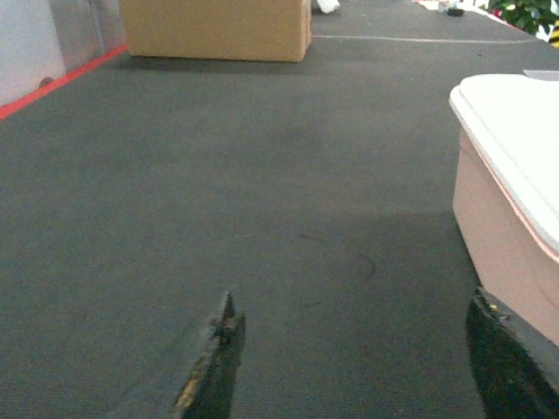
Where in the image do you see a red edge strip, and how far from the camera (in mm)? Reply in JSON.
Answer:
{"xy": [23, 102], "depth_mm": 934}

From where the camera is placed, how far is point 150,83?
1.015 m

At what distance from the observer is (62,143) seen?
2.448 ft

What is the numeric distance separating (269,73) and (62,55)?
0.484 m

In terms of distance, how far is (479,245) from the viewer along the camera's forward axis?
0.406m

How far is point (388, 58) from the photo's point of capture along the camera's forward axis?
1.198 m

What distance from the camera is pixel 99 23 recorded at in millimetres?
1252

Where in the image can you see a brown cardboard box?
(213, 3)

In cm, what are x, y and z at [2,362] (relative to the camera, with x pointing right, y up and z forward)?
(-21.4, -11.9, 37.1)

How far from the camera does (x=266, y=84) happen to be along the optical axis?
100.3 cm

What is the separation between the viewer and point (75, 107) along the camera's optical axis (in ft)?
2.919

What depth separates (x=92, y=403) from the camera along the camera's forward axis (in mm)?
336

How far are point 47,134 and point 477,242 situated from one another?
691mm

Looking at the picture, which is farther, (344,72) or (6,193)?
(344,72)

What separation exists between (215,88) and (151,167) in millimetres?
379

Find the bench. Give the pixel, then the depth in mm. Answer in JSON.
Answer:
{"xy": [225, 183], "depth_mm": 613}

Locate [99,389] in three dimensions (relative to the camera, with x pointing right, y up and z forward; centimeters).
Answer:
(-13.2, -13.3, 34.5)

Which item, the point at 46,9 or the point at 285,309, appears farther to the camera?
the point at 46,9

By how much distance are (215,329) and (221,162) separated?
59.7 centimetres

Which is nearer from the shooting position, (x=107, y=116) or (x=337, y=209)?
(x=337, y=209)
